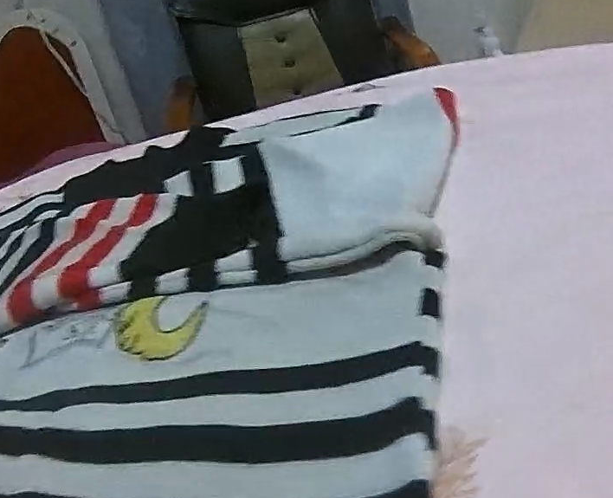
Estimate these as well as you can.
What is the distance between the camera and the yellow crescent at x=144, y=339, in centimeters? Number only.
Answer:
30.5
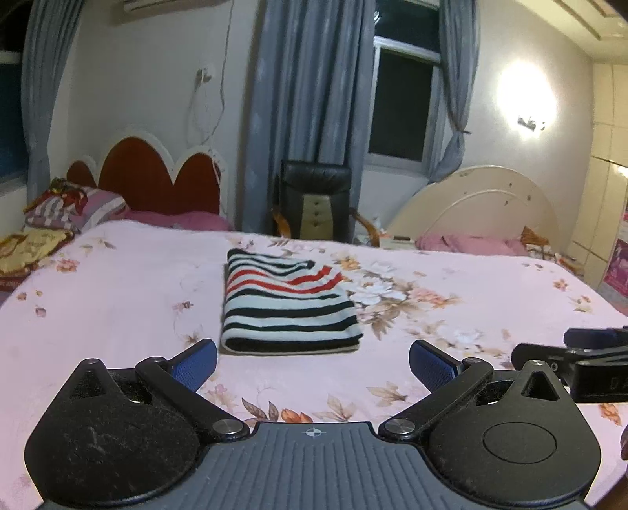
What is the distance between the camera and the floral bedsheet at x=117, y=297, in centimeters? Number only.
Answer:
51.4
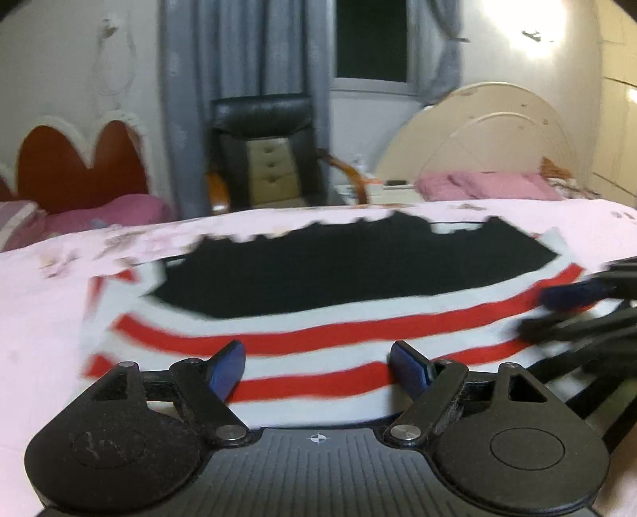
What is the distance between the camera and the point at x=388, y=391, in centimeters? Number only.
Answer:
14.2
